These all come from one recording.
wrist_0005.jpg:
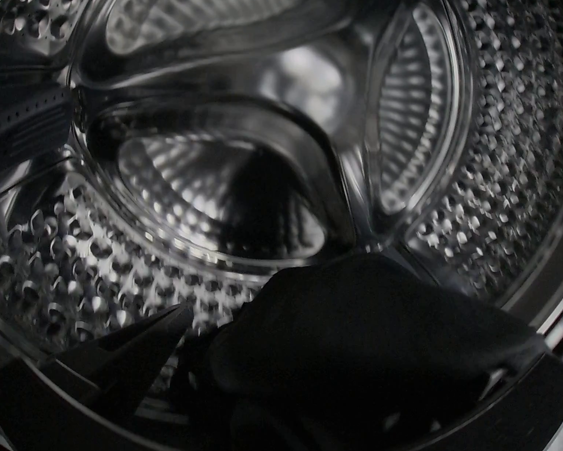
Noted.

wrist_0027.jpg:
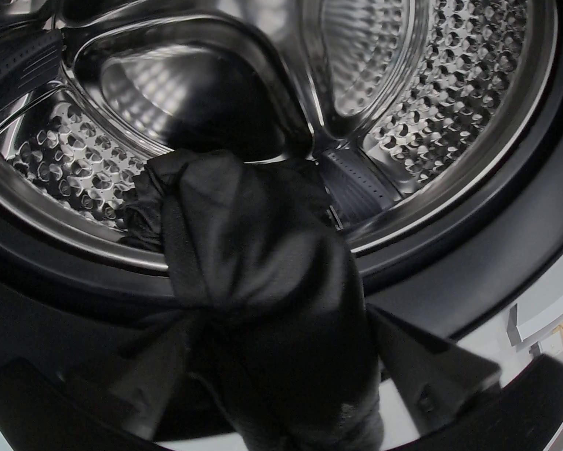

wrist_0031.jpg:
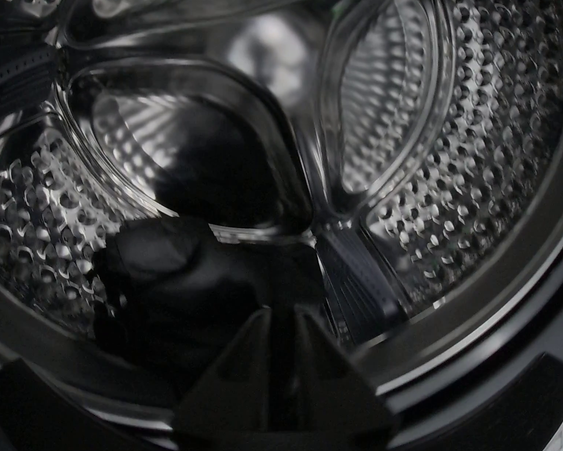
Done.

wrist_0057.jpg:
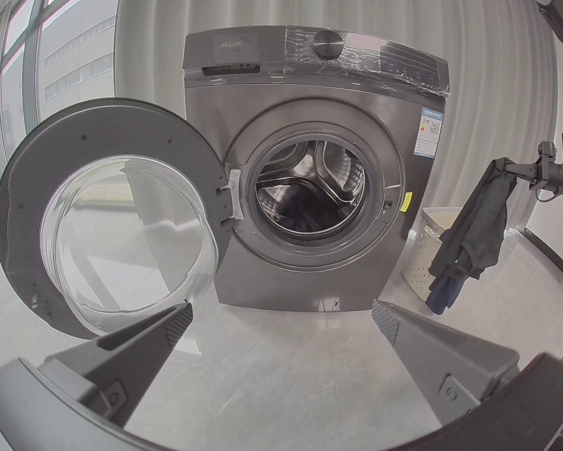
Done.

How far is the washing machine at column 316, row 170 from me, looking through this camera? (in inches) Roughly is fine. Around 27 inches.
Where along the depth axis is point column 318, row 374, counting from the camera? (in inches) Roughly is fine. Around 20 inches.
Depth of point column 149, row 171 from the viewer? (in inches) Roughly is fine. That's 10 inches.
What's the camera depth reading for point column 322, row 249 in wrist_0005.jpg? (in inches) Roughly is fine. Estimated at 11 inches.
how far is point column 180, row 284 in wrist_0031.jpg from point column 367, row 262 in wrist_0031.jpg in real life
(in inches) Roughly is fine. Approximately 8 inches.
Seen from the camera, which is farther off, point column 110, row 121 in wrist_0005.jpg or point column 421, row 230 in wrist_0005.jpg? Probably point column 421, row 230 in wrist_0005.jpg.
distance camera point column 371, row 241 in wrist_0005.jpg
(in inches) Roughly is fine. About 10 inches.
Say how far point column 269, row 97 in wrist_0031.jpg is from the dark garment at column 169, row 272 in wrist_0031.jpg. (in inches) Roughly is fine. The distance is about 7 inches.
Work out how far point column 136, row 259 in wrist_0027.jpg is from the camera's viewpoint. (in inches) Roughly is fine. Its depth is about 3 inches.
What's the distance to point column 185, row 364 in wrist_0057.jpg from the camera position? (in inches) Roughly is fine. 19 inches.
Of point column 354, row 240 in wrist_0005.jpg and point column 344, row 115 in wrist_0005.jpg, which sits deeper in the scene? Point column 354, row 240 in wrist_0005.jpg.
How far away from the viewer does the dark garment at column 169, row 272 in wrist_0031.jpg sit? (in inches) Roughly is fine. It's 6 inches away.
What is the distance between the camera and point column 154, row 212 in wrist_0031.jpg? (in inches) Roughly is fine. About 9 inches.
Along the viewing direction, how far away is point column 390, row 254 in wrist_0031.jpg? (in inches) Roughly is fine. It's about 9 inches away.
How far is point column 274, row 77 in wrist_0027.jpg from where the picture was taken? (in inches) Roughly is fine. I'd estimate 7 inches.
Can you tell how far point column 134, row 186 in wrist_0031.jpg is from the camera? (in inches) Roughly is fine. Depth: 8 inches.
